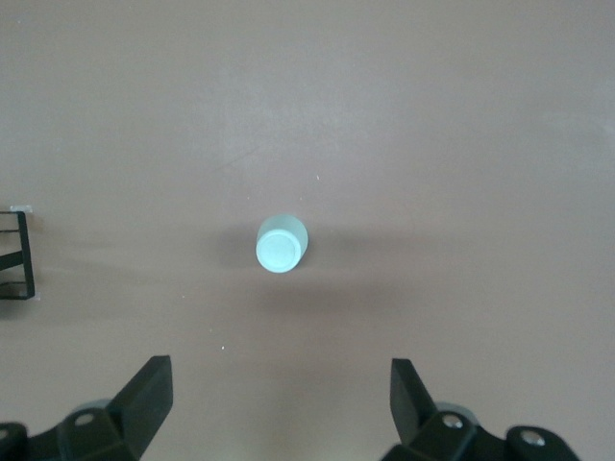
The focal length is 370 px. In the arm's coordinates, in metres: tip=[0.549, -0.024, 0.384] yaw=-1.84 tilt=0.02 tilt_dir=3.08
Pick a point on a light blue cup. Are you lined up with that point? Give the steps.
Light blue cup: pixel (282, 234)
Spot straight below the gripper: (298, 247)
Gap right in the image ≈ -0.018 m
Gap up in the image ≈ 0.017 m
Image right, in the arm's axes = (cos(yaw), sin(yaw)) = (cos(-1.84), sin(-1.84)) = (-0.266, -0.964)
Image up, in the arm's axes = (-sin(yaw), cos(yaw)) = (0.964, -0.266)
Move = gap right · image right + gap up · image up = -0.018 · (-0.266, -0.964) + 0.017 · (0.964, -0.266) = (0.021, 0.013) m
Target = tip + move = (0.549, -0.024) + (0.021, 0.013) = (0.570, -0.011) m
Distance to move = √(0.021² + 0.013²) = 0.025 m
Lined up (within 0.02 m)? 0.025 ≥ 0.02, so no
